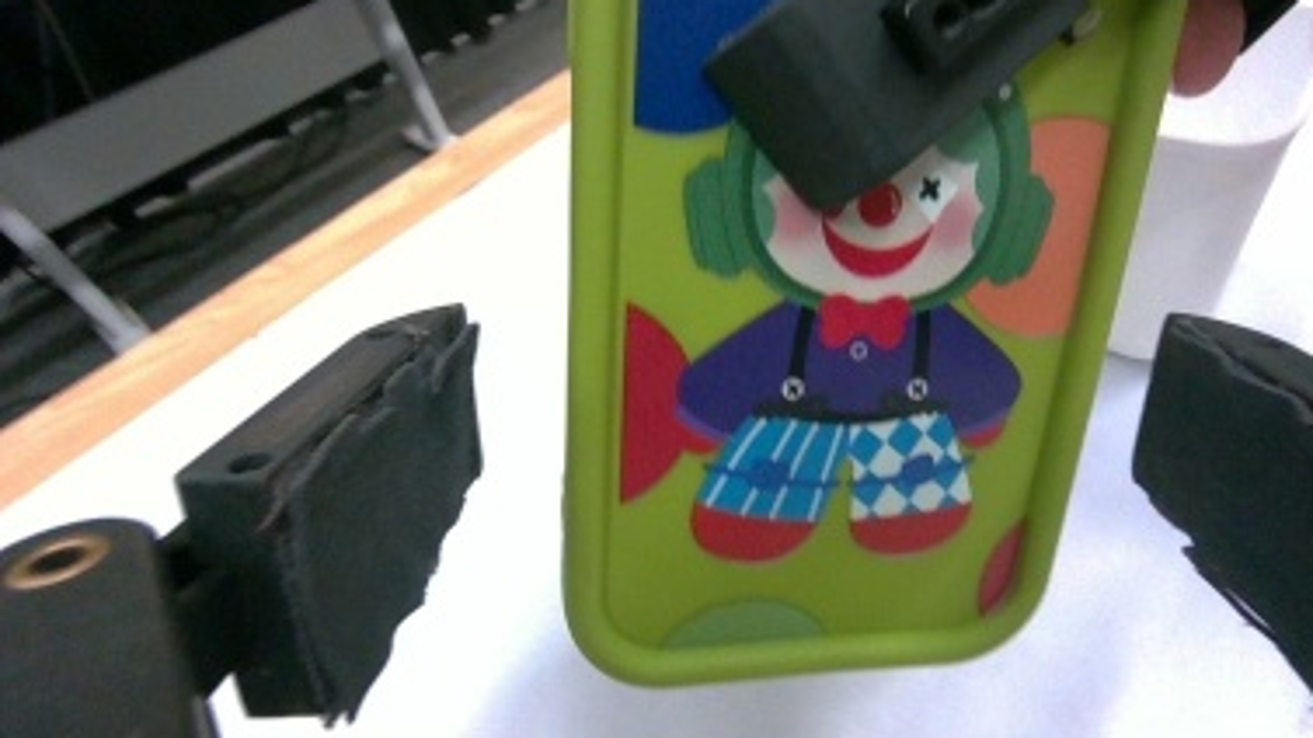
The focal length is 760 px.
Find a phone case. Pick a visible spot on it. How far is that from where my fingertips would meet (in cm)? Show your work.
Where the fingertips would meet: at (802, 371), depth ~ 11.4 cm
Phone case: at (837, 356), depth ~ 9.5 cm
Forward = object depth - fingertip depth = 9.5 - 11.4 = -1.9 cm
Right of the fingertips ~ 0.3 cm
Down from the fingertips ~ -0.3 cm
Total distance = sqrt(forward**2 + right**2 + down**2) = sqrt((-1.9)**2 + 0.3**2 + (-0.3)**2) = 1.9 cm
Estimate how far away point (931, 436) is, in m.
0.101
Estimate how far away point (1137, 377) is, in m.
0.262
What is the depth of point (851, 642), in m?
0.112
